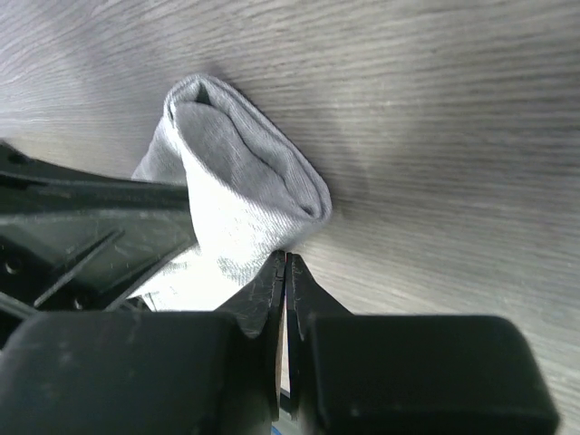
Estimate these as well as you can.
Measured from the camera, point <422, 291> is 0.14 metres away.
Comparing how far point <559, 359> and point <48, 272> are from the camera, the farther is point <48, 272>.
The distance of point <48, 272> from point <302, 14> is about 0.14 metres.
Weighing point <30, 307> against point <445, 333> for camera distance, the nearer is point <445, 333>.
Of point <469, 409> and point <302, 14>, the camera is closer to point <469, 409>.
